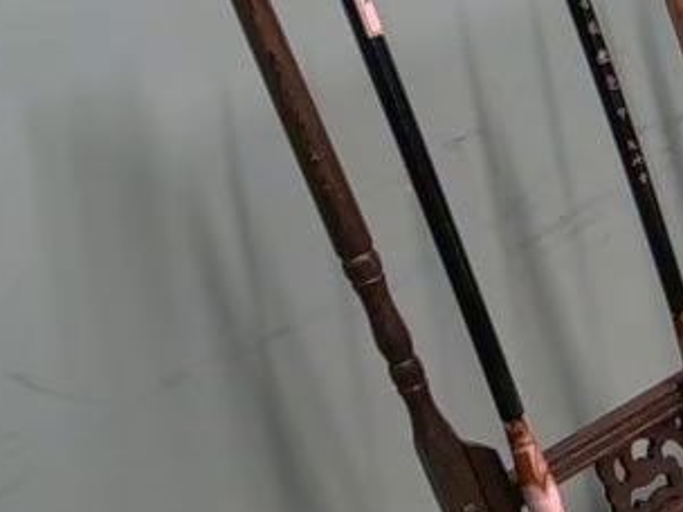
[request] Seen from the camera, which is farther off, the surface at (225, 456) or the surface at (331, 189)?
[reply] The surface at (225, 456)
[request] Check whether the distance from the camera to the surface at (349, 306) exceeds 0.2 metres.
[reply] Yes
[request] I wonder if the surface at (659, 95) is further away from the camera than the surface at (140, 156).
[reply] Yes
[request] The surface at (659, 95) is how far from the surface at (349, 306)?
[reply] 0.182 metres
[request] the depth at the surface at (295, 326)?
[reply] 0.366 metres
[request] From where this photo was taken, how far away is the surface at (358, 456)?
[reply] 0.374 metres
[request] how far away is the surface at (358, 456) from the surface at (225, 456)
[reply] 0.057 metres
